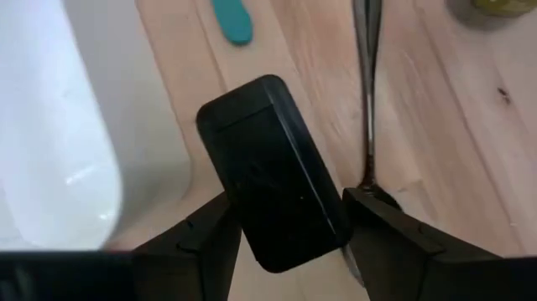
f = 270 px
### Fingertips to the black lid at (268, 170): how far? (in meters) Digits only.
0.033

